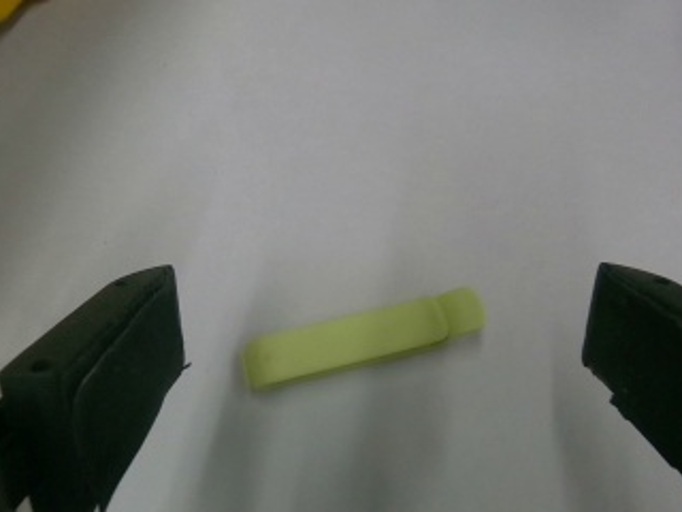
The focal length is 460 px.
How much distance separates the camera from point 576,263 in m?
0.158

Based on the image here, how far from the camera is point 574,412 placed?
0.138m

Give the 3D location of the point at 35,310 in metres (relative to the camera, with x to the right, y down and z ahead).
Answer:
(-0.094, 0.017, 0.140)

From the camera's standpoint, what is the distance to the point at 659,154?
0.586 ft

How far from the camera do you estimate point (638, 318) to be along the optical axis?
8.0cm

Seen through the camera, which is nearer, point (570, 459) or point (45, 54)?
point (570, 459)

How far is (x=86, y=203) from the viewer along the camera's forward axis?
156 millimetres

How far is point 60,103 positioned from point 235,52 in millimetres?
69

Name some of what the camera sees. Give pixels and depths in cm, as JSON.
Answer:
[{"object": "small lime-green plastic strip", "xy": [365, 340], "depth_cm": 13.1}]

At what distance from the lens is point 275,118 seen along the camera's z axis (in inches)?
6.91

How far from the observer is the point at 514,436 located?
0.441 ft

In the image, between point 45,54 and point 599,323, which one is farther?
point 45,54

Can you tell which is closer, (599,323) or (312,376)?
(599,323)

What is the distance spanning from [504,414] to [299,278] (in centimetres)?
7.4

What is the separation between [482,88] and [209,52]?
0.112 metres

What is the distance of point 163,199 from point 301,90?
0.069m

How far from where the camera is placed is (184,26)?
0.192 metres

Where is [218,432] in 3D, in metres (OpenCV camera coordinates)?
(-0.035, 0.050, 0.130)
